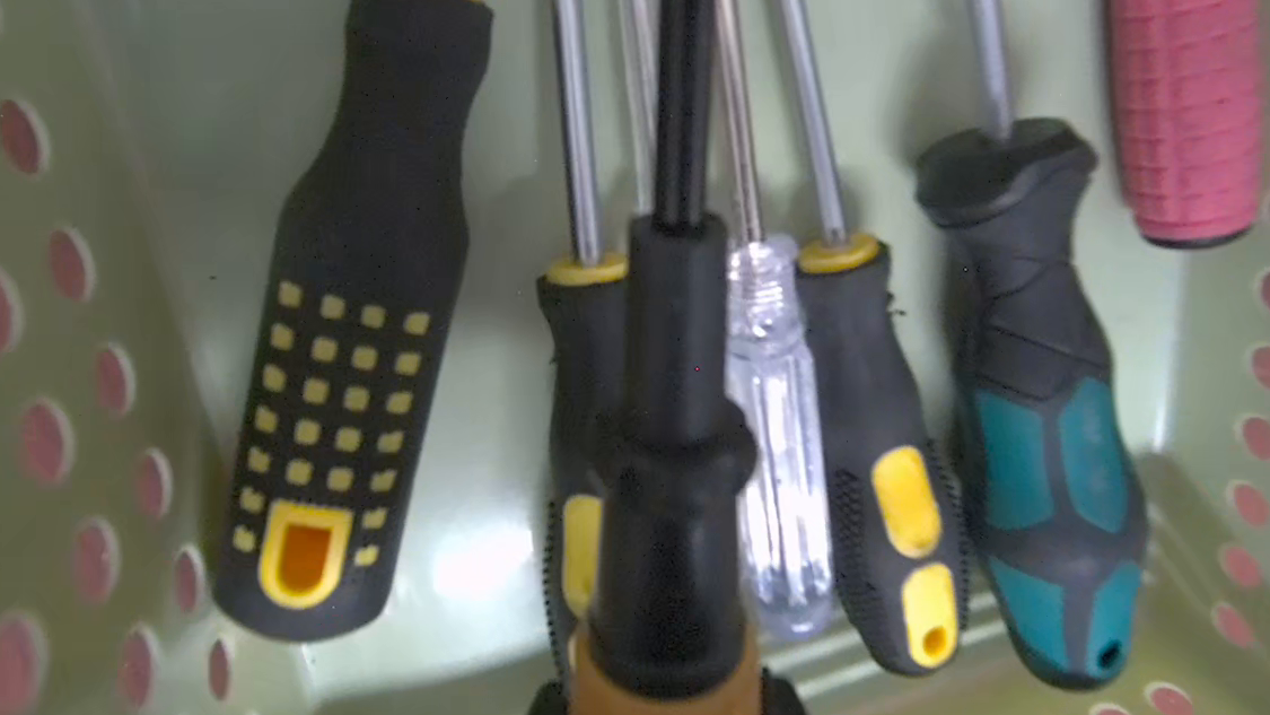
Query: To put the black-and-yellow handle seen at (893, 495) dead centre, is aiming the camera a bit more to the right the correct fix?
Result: yes
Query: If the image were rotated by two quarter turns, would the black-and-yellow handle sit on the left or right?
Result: left
